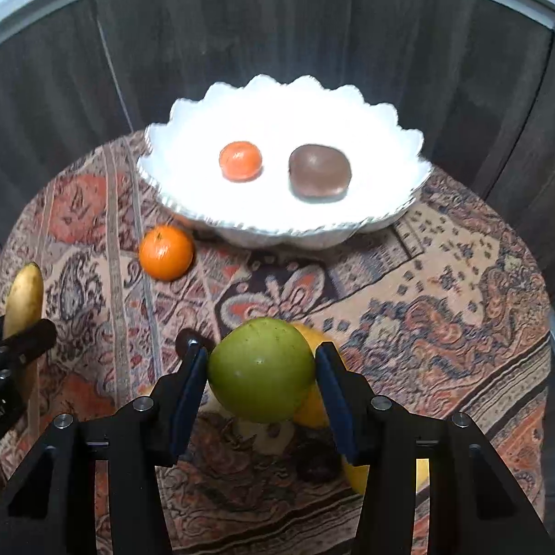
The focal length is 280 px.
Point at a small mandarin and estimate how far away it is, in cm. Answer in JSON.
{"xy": [240, 159], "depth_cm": 26.8}
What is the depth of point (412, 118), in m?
0.37
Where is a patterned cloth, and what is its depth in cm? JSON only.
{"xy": [436, 306], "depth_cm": 20.9}
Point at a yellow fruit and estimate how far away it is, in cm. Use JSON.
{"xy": [24, 306], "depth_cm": 12.2}
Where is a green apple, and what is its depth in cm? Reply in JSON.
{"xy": [263, 365], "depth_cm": 10.3}
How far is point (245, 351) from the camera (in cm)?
10.7
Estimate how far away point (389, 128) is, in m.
0.27
